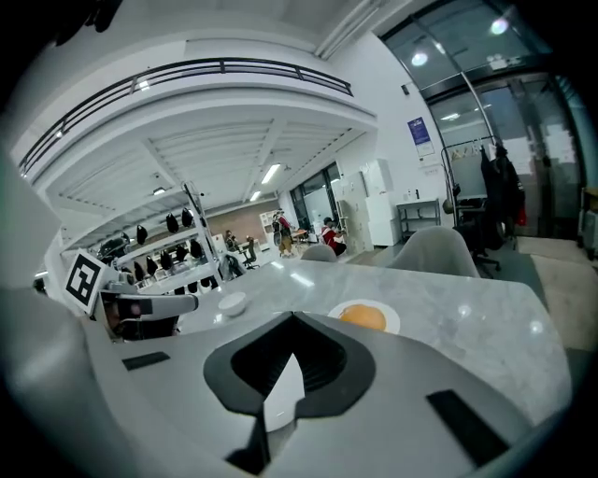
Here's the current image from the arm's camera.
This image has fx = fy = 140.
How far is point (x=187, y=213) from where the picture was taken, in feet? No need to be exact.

It's 5 feet away.

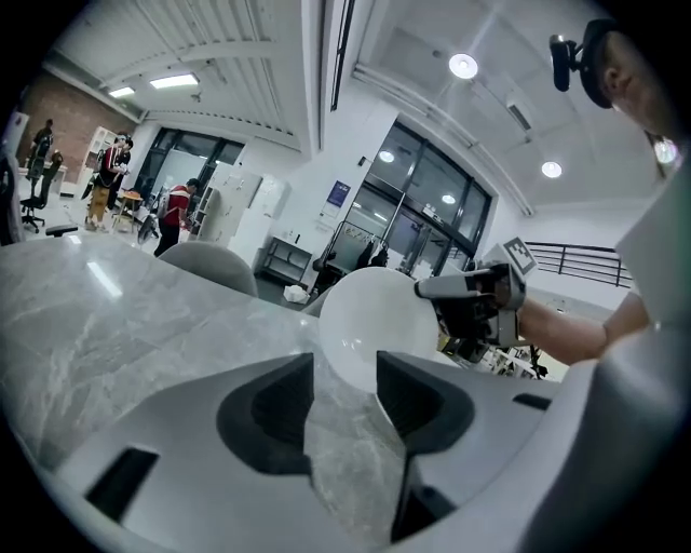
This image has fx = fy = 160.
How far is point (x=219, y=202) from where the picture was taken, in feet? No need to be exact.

It's 7 feet away.

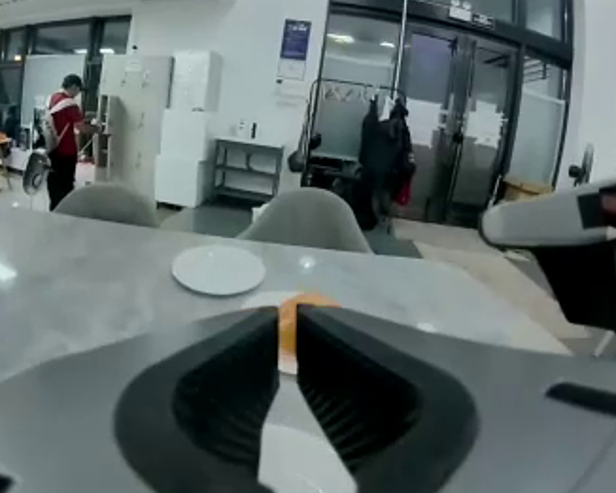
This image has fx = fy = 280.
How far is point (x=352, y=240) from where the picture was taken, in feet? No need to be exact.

It's 3 feet away.

